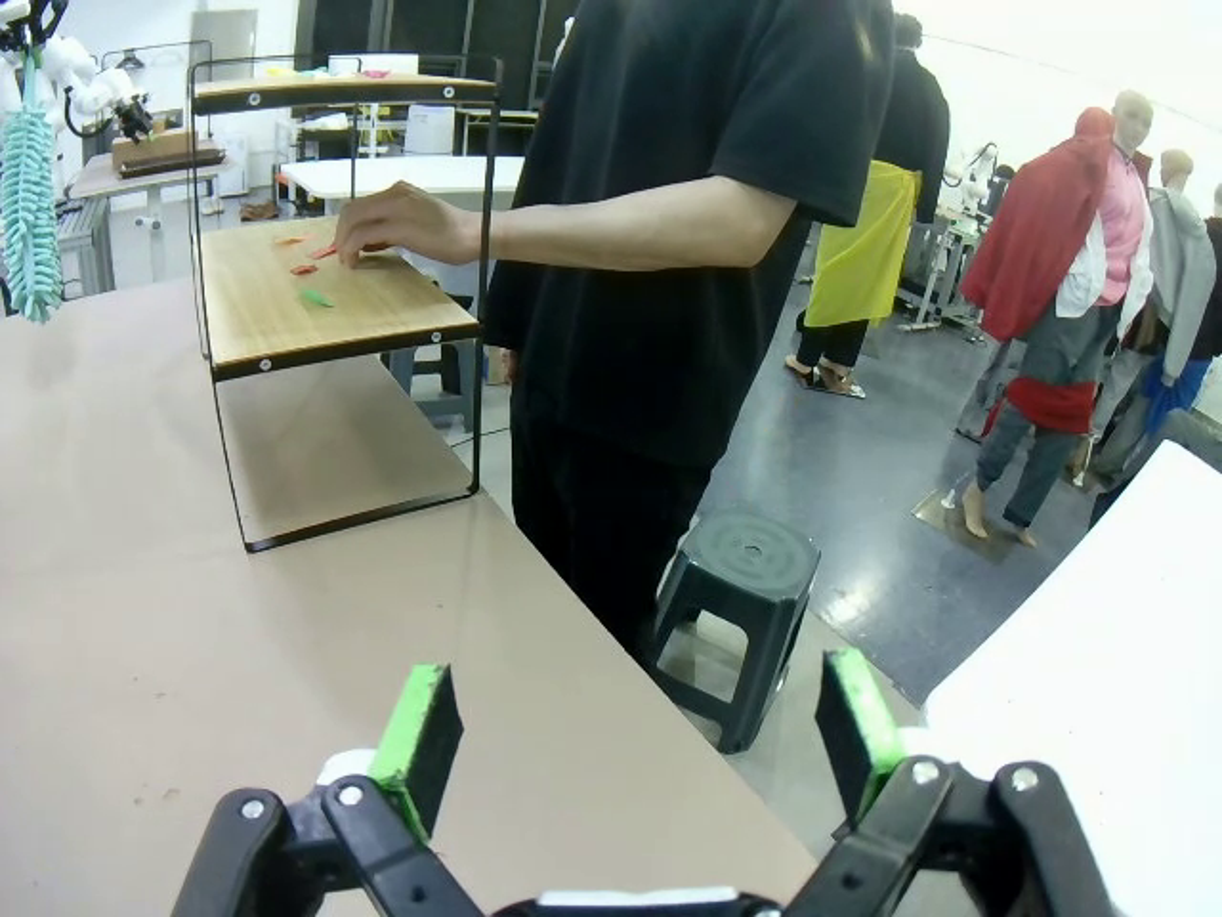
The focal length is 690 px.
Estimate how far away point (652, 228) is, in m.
0.524
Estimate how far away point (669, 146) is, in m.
0.561
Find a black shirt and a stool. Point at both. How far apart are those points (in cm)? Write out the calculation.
Black shirt: at (760, 94), depth: about 48.9 cm
Stool: at (745, 572), depth: about 125.8 cm
Difference in the image plane: about 50.3 cm
Depth difference = 125.8 - 48.9 = 76.9 cm
Distance = sqrt(difference in the image plane^2 + depth difference^2) = sqrt(50.3^2 + 76.9^2) = 91.9 cm
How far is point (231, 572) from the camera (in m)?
0.471
